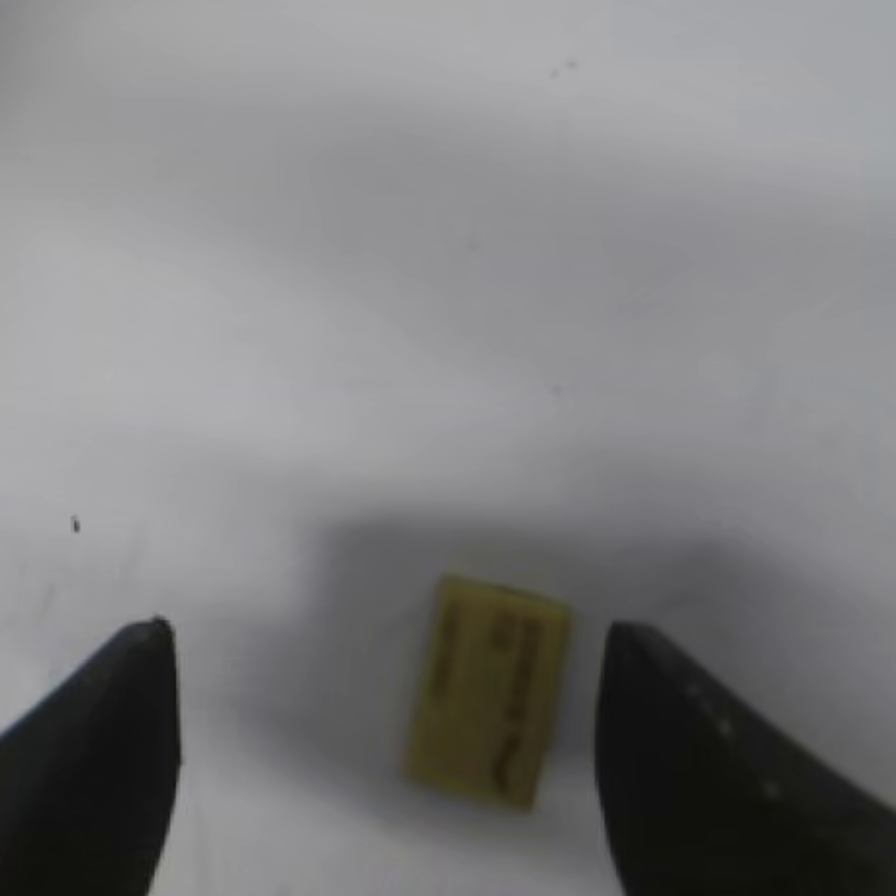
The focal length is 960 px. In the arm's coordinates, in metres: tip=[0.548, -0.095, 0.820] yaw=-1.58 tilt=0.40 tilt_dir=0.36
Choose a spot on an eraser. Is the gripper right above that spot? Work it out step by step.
Eraser: pixel (490, 691)
Where the gripper would land: (415, 649)
Gap right in the image ≈ 0.013 m
Gap up in the image ≈ -0.006 m
Image right, in the arm's axes = (cos(yaw), sin(yaw)) = (cos(-1.58), sin(-1.58)) = (-0.009, -1.000)
Image up, in the arm's axes = (-sin(yaw), cos(yaw)) = (1.000, -0.009)
Move = gap right × image right + gap up × image up = 0.013 × (-0.009, -1.000) + (-0.006) × (1.000, -0.009) = (-0.006, -0.013) m
Target = tip + move = (0.548, -0.095) + (-0.006, -0.013) = (0.542, -0.108) m
Distance to move = √((-0.006)² + (-0.013)²) = 0.014 m
Lined up (within 0.02 m)? 0.014 < 0.02, so yes
